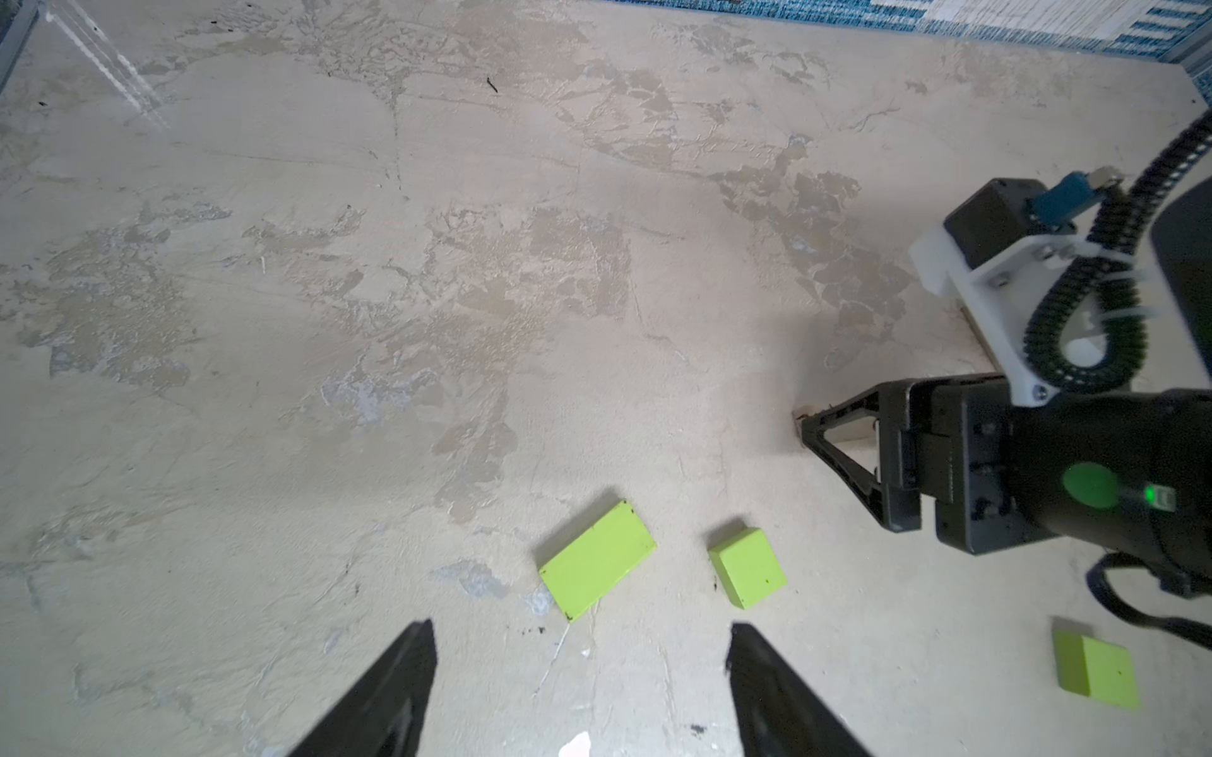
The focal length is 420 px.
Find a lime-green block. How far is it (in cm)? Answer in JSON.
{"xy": [612, 547], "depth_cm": 23.1}
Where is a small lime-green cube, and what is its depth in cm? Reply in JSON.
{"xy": [1083, 666], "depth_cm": 24.5}
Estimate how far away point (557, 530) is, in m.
0.24
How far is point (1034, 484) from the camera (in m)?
0.17
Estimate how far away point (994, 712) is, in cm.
24.3
